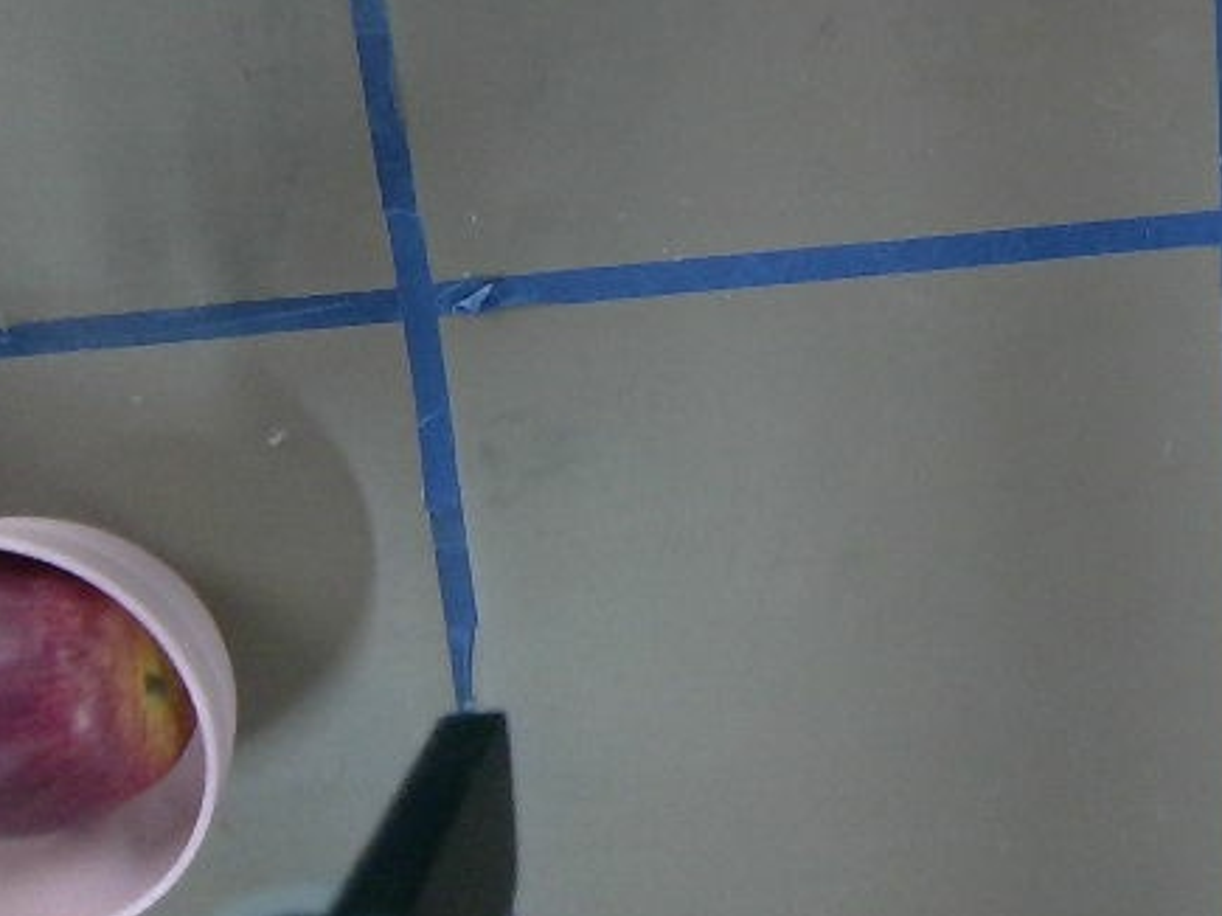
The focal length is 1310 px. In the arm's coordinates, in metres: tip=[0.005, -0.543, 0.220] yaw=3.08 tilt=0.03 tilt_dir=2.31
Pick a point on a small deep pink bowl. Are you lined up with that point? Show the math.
Small deep pink bowl: at (77, 880)
Going straight down, the gripper lands at: (836, 374)
Error right in the image ≈ -0.214 m
Error up in the image ≈ -0.130 m
Image right, in the arm's axes = (cos(yaw), sin(yaw)) = (cos(3.08), sin(3.08)) = (-0.998, 0.062)
Image up, in the arm's axes = (-sin(yaw), cos(yaw)) = (-0.062, -0.998)
Move = error right · image right + error up · image up = -0.214 · (-0.998, 0.062) + (-0.130) · (-0.062, -0.998) = (0.222, 0.116) m
Target = tip + move = (0.005, -0.543) + (0.222, 0.116) = (0.227, -0.427) m
Length of the move = √(0.222² + 0.116²) = 0.250 m
Lined up (within 0.02 m)? 0.250 ≥ 0.02, so no
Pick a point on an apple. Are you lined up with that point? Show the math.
Apple: at (46, 709)
Going straight down, the gripper lands at: (836, 374)
Error right in the image ≈ -0.201 m
Error up in the image ≈ -0.068 m
Image right, in the arm's axes = (cos(yaw), sin(yaw)) = (cos(3.08), sin(3.08)) = (-0.998, 0.062)
Image up, in the arm's axes = (-sin(yaw), cos(yaw)) = (-0.062, -0.998)
Move = error right · image right + error up · image up = -0.201 · (-0.998, 0.062) + (-0.068) · (-0.062, -0.998) = (0.205, 0.055) m
Target = tip + move = (0.005, -0.543) + (0.205, 0.055) = (0.210, -0.488) m
Length of the move = √(0.205² + 0.055²) = 0.212 m
Lined up (within 0.02 m)? 0.212 ≥ 0.02, so no
